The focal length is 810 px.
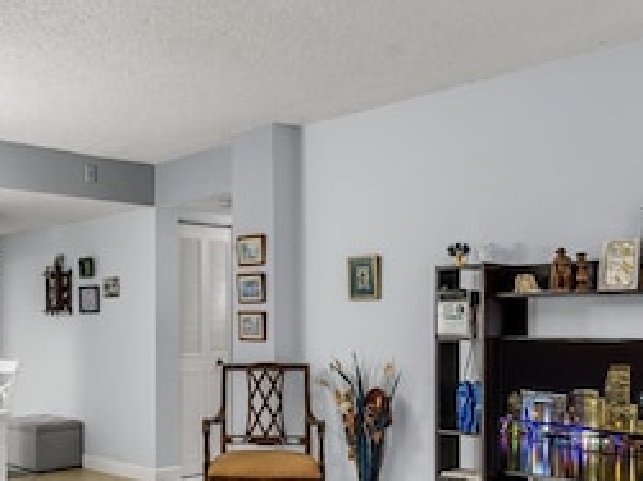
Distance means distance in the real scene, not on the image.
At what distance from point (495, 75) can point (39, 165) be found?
295 cm

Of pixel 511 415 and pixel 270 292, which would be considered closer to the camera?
pixel 511 415

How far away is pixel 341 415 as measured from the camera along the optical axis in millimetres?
4622

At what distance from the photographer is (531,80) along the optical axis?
4.28m

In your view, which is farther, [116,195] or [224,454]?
[116,195]

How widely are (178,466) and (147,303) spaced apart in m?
1.29

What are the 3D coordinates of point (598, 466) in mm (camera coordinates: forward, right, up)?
(3647, 1146, -977)

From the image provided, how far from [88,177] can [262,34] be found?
2.56 m

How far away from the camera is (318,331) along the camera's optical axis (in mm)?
5002

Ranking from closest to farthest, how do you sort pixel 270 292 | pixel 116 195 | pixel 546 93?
pixel 546 93 → pixel 270 292 → pixel 116 195

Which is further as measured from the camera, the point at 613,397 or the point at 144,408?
the point at 144,408

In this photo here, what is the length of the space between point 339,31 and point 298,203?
1685mm

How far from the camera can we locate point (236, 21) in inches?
136

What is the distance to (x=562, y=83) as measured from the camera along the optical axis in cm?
417

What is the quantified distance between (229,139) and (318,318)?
1.37 metres

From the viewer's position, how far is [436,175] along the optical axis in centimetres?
458

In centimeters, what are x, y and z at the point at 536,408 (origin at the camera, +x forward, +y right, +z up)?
(383, 94, -77)

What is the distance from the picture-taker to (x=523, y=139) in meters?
4.27

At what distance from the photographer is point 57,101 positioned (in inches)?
172

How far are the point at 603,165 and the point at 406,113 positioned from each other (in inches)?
45.0

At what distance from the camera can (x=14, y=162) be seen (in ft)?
17.1

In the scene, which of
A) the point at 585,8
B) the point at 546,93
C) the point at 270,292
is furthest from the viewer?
the point at 270,292

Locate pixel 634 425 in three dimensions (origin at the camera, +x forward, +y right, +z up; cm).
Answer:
(360, 126, -79)
